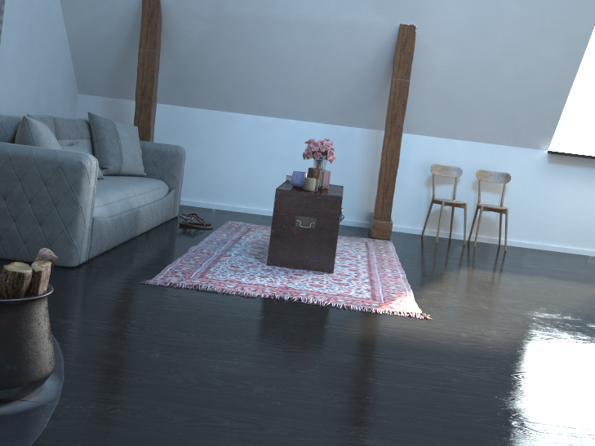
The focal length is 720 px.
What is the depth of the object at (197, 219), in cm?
591.3
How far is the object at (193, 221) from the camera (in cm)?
575.5
